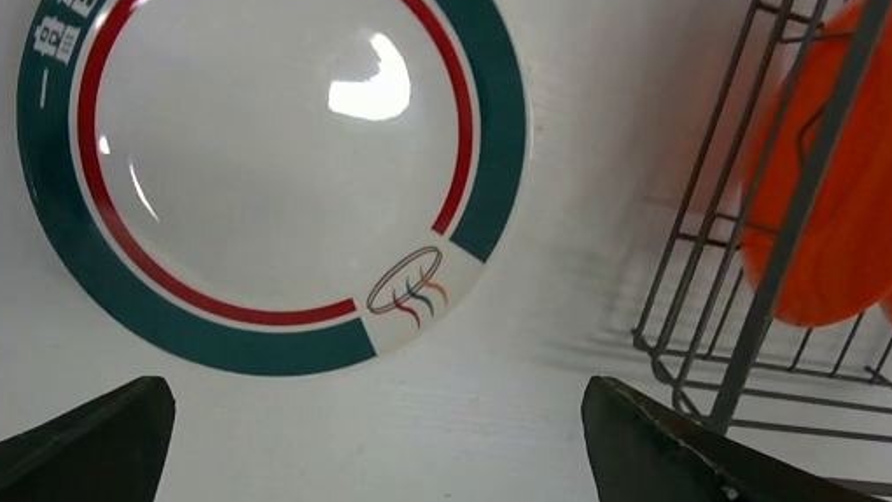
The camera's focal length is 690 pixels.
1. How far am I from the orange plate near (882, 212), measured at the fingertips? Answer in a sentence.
That's about 202 mm.
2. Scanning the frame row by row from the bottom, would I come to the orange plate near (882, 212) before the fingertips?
No.
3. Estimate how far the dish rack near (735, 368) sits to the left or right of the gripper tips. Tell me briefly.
Maybe 135 mm to the right.
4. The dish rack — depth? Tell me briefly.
Estimated at 262 mm.
